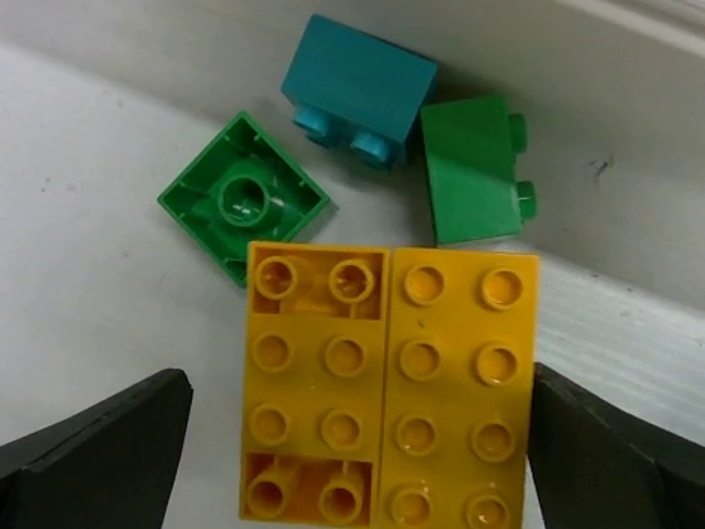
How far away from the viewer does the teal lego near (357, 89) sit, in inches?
5.4

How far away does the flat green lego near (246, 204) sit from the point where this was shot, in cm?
15.2

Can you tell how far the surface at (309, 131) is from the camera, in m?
0.147

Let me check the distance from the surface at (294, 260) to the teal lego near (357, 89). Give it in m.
0.043

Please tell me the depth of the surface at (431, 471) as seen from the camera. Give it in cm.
11.9

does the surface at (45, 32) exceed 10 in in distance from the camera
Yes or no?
No

